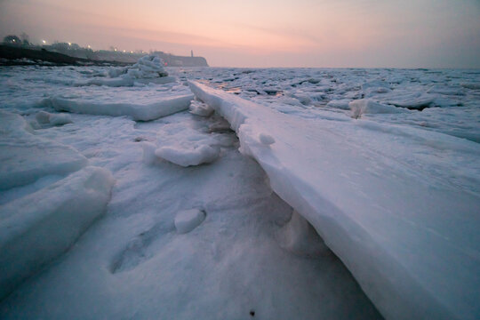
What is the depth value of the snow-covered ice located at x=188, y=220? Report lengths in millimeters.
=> Estimated at 1440 millimeters.
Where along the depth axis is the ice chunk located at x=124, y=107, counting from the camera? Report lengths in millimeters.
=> It's about 3322 millimeters away.
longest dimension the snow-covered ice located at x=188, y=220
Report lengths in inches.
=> 8.2 inches end to end.
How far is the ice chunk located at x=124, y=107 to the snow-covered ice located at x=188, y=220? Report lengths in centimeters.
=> Roughly 258.7 centimeters in a straight line.
